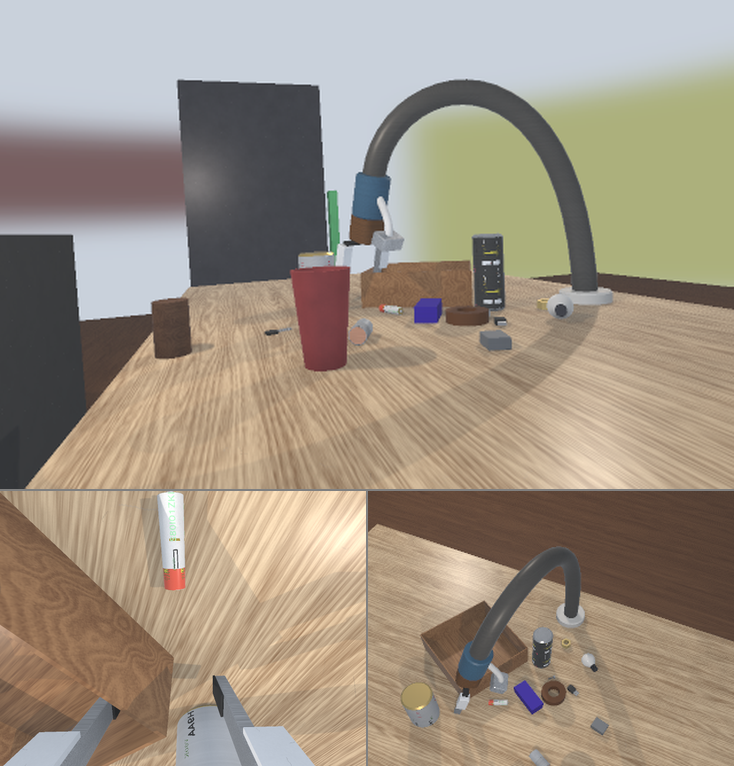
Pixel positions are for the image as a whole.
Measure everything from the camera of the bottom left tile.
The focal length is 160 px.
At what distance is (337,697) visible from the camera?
0.558ft

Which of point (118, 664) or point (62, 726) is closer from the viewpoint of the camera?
point (118, 664)

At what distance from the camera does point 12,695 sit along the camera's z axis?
16.8 centimetres

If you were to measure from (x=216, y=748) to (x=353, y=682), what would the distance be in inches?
5.87

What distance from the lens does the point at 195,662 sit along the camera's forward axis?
150 millimetres

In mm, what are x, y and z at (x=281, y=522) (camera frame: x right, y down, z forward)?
(60, -64, 100)

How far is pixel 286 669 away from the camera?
153 mm

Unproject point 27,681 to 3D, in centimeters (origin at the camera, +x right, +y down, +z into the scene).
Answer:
(-15.1, 5.1, 15.9)

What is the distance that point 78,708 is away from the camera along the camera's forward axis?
0.177 metres

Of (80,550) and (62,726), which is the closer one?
(80,550)

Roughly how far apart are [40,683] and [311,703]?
278 mm

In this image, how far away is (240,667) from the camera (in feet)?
0.500

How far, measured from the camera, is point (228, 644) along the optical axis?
141 millimetres

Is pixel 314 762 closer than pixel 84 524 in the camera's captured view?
No

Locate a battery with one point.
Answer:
(172, 538)

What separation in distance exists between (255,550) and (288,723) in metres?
0.196

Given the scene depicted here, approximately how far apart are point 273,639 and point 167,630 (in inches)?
3.52

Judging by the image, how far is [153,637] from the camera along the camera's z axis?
138 mm
